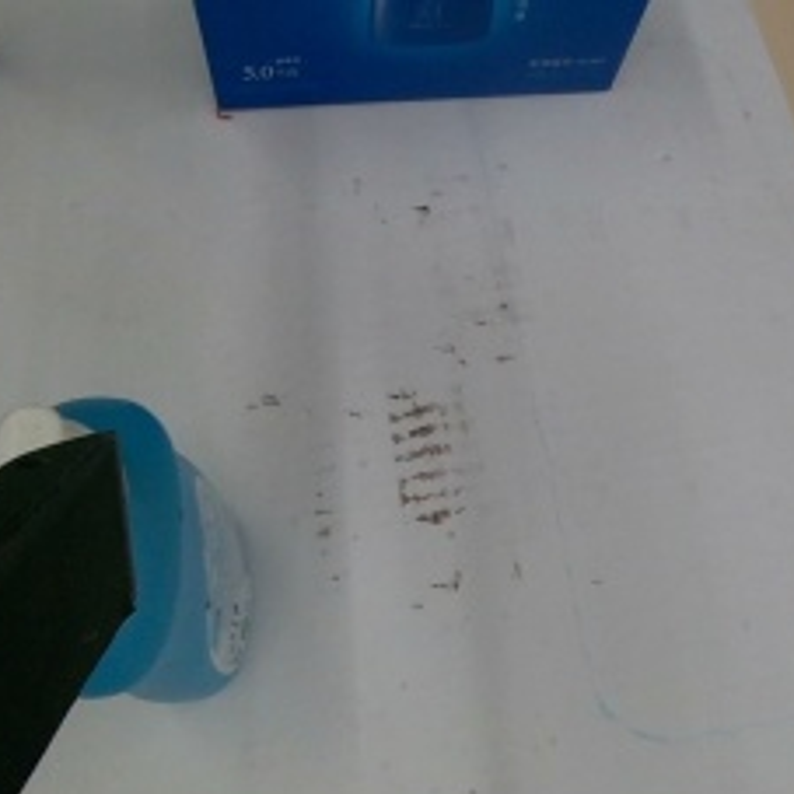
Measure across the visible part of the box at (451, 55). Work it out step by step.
True span ≈ 24.1 cm
Edges: (208, 55), (624, 55)
Apparent span = 624 - 208 = 416 px
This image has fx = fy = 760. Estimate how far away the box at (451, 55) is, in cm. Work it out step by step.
Depth = focal length × true span / apparent span = 760 × 24.1 / 416 = 44.0 cm
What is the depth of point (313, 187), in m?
0.441
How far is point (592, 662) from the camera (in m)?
0.357
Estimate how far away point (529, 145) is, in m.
0.461
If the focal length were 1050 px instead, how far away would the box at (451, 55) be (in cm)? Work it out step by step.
Depth = focal length × true span / apparent span = 1050 × 24.1 / 416 = 60.8 cm
